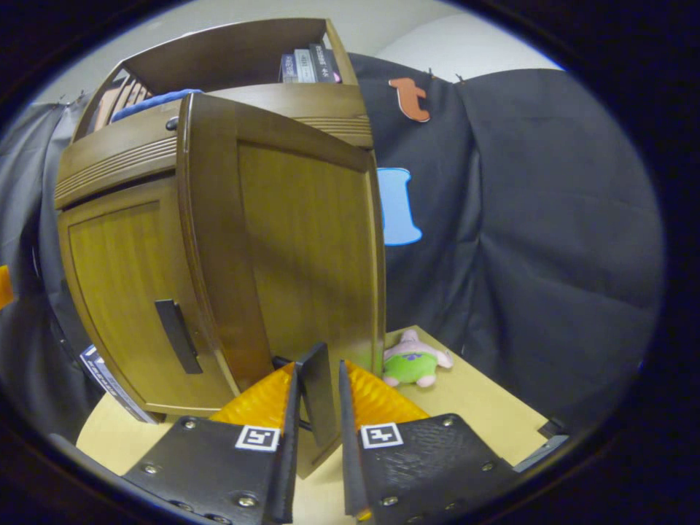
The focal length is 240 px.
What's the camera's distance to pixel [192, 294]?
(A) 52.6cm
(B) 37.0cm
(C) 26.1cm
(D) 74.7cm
C
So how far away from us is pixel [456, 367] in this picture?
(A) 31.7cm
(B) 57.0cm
B
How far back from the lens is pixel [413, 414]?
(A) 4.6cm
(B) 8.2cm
B
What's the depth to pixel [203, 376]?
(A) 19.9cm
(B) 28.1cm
B
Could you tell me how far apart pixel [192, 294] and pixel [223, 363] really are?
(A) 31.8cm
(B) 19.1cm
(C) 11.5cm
B
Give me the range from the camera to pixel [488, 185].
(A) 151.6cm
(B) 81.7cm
B
